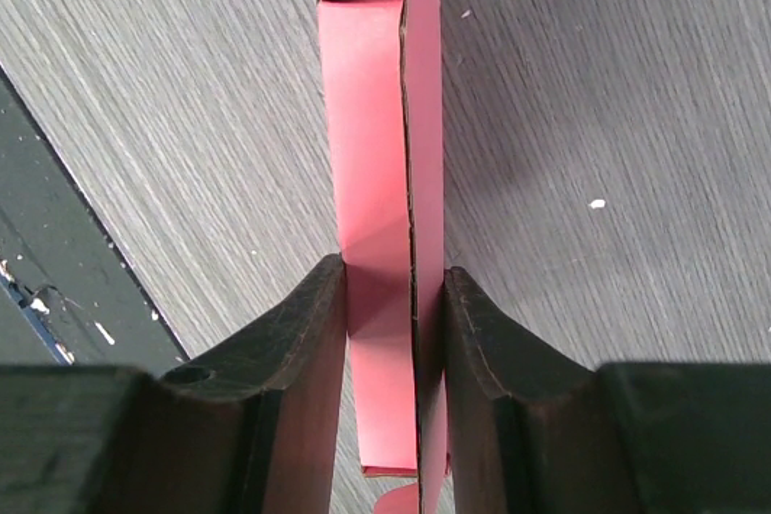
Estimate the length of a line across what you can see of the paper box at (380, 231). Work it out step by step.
Real size: about 2.4 cm
Endpoints: (338, 232), (442, 230)
Size in pixels = sqrt((442 - 338)^2 + (232 - 230)^2) = 104 px
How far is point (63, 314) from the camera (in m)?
0.260
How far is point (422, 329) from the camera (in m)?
0.123
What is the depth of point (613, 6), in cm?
17.7
